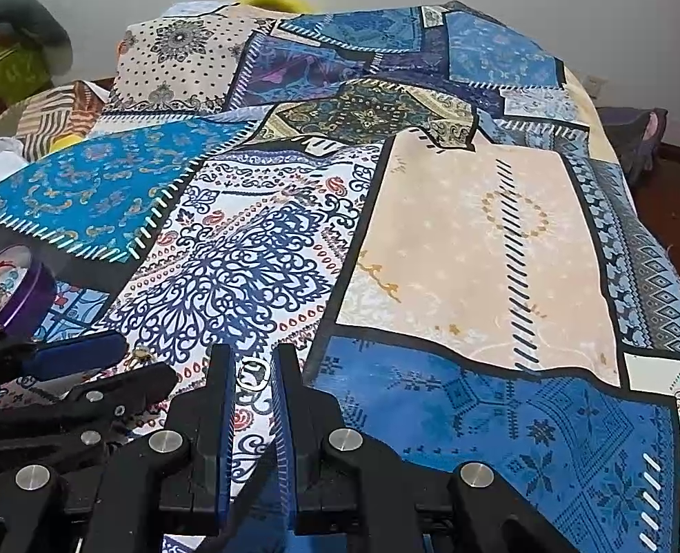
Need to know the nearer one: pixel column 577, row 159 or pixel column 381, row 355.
pixel column 381, row 355
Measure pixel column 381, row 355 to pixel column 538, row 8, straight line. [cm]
154.6
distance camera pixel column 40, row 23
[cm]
111.5
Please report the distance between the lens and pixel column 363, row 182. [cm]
28.2
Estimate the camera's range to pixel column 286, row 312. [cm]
21.2
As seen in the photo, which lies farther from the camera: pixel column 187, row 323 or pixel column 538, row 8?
pixel column 538, row 8
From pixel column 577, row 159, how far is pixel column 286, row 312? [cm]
32.4
